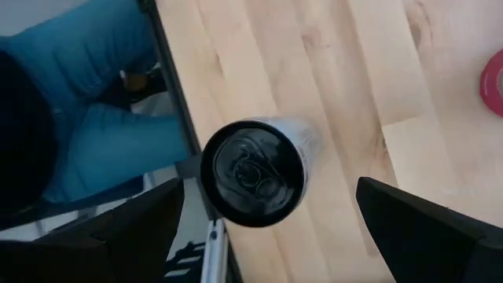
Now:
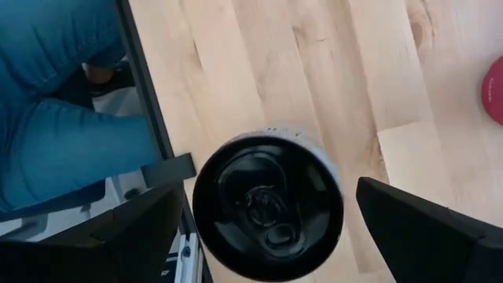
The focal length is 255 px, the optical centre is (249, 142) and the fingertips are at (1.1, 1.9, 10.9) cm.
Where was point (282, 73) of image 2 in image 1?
[293, 77]
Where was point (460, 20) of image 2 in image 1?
[458, 21]
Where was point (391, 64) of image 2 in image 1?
[393, 64]
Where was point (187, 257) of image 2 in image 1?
[214, 239]
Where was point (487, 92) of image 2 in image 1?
[484, 87]
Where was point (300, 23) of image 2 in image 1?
[308, 32]
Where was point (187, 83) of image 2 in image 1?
[211, 88]
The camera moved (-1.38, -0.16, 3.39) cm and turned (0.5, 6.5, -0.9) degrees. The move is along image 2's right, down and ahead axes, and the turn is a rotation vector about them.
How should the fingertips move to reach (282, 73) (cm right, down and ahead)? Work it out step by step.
Match in image 1: (293, 77)
Lens distortion: small
Without the rotation = (293, 77) rotated by (-0.5, -6.5, 0.9) degrees = (265, 81)
Parallax in x = 265 − 282 = -17 px
Pixels from centre = 265 − 249 = 16 px
Depth = (focal length × move right − pixels from centre × move ahead) ÷ parallax = (255 × (-1.38) − 16 × 3.39) ÷ (-17) = (-351.9 − 54.24) ÷ (-17) = -406.14 ÷ (-17) = 23.9 cm
Right of the camera = (x − centre x) × depth ÷ focal length = (282 − 249) × 23.9 ÷ 255 = 3.1 cm
Down from the camera = (y − centre y) × depth ÷ focal length = (73 − 142) × 23.9 ÷ 255 = -6.5 cm
From the fingertips = (right, down, depth) − fingertips = (3.1, -6.5, 23.9) − (1.1, 1.9, 10.9) = (2.0, -8.4, 13.0) cm
Between the fingers? no
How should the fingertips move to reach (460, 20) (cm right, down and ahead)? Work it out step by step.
Match in image 1: (458, 21)
Lens distortion: small
Without the rotation = (458, 21) rotated by (-0.5, -6.5, 0.9) degrees = (415, 36)
Parallax in x = 415 − 460 = -45 px
Pixels from centre = 415 − 249 = 166 px
Depth = (focal length × move right − pixels from centre × move ahead) ÷ parallax = (255 × (-1.38) − 166 × 3.39) ÷ (-45) = (-351.9 − 562.74) ÷ (-45) = -914.64 ÷ (-45) = 20.3 cm
Right of the camera ≈ 17.1 cm
Down from the camera ≈ -9.8 cm
From the fingertips = (right, down, depth) − fingertips = (17.1, -9.8, 20.3) − (1.1, 1.9, 10.9) = (16.0, -11.7, 9.4) cm
Between the fingers? no
